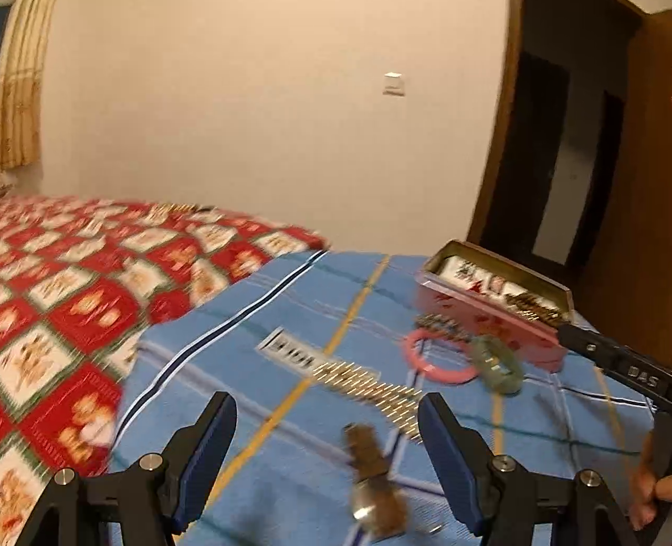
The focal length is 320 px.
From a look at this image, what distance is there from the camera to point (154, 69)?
1.33 meters

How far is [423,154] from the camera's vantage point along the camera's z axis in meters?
1.31

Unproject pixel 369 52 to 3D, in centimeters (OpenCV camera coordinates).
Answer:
(15.4, -97.8, 117.3)

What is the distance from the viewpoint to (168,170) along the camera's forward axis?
1.57m

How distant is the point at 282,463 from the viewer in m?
0.16

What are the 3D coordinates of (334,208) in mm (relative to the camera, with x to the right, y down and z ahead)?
(-5, -304, 1490)

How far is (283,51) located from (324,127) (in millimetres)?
445

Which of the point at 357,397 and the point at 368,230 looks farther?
the point at 368,230

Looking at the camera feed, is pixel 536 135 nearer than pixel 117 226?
No

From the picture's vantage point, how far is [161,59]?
51.48 inches

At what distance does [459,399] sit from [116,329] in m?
0.32

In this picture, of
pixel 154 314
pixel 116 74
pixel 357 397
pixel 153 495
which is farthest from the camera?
pixel 116 74

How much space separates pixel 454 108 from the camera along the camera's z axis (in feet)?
3.93

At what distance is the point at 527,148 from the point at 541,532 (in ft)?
10.43

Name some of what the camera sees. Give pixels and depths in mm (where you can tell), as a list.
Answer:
- beaded bracelet [443,324]
- red patterned quilt [34,293]
- open pink tin [491,319]: 321 mm
- pearl necklace [370,387]
- green bangle [499,369]
- pink bangle [438,358]

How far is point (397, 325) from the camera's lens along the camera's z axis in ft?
1.09

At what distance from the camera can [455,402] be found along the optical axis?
238mm

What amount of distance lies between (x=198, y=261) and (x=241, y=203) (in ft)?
4.20
